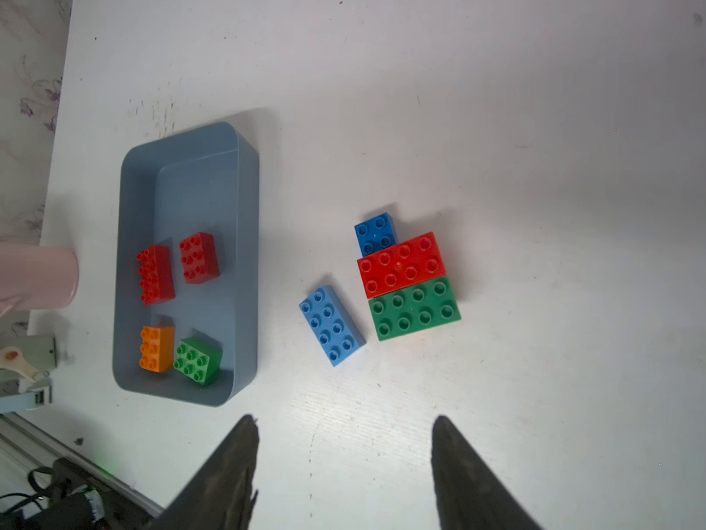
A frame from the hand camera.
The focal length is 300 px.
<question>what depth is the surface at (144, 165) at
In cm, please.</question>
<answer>37.4 centimeters</answer>
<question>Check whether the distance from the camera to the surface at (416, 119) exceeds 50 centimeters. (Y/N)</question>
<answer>N</answer>
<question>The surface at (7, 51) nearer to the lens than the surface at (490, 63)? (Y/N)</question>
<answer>N</answer>
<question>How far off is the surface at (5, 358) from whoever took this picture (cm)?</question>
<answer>37.7 centimeters</answer>
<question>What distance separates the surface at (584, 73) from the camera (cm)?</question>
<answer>23.2 centimeters</answer>
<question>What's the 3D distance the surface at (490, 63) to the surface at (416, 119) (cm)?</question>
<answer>7.0 centimeters</answer>
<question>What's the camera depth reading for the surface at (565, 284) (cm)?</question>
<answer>22.8 centimeters</answer>
